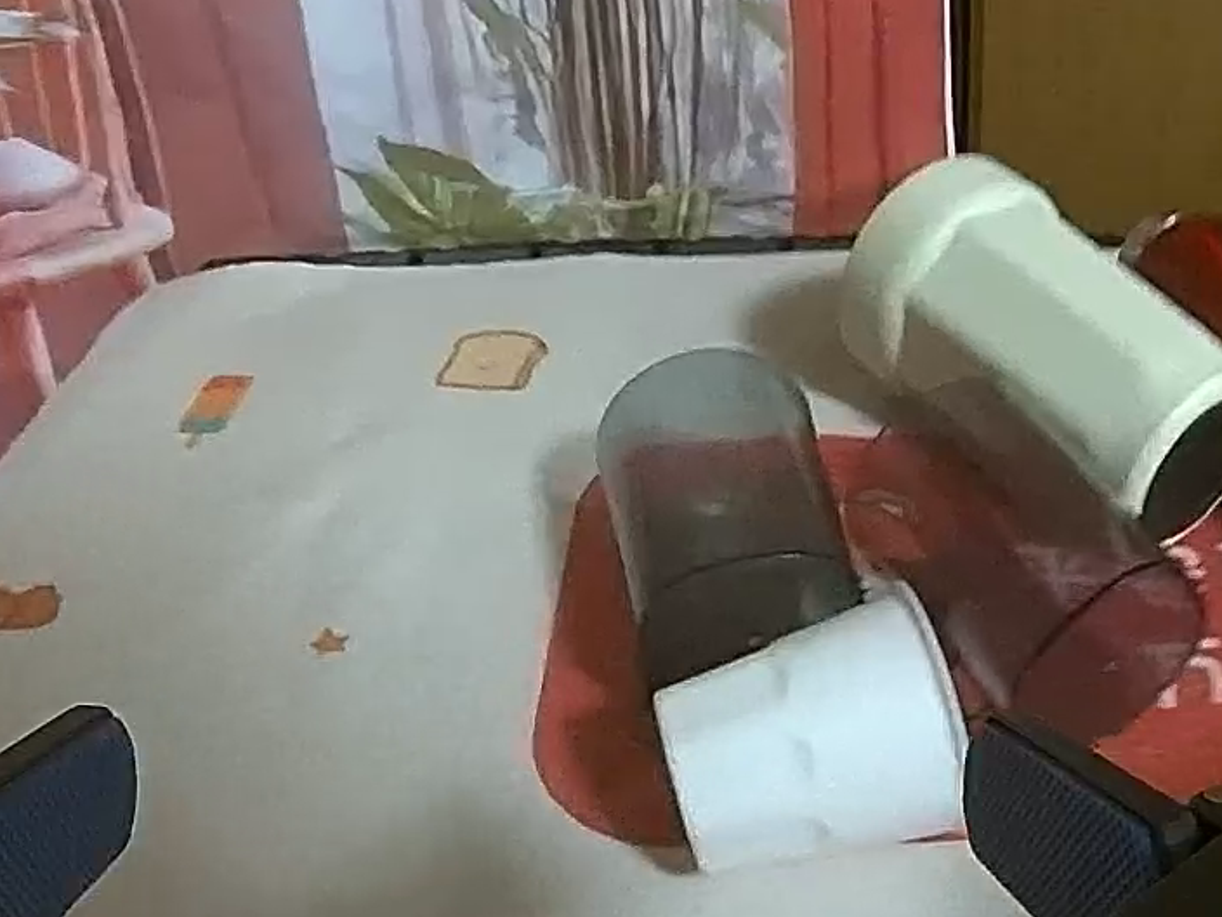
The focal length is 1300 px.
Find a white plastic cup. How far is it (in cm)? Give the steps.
Pixel: (821, 744)
Edge pixels: (670, 773), (956, 695)
Size in the image = sqrt((956 - 670)^2 + (773 - 695)^2) = 296 px
Physical size ≈ 6.7 cm
Distance from the camera = focal length * physical size / size in the image = 1300 * 6.7 / 296 = 29.4 cm
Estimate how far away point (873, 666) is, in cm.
28.3
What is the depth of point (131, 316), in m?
0.596
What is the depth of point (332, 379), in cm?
52.3
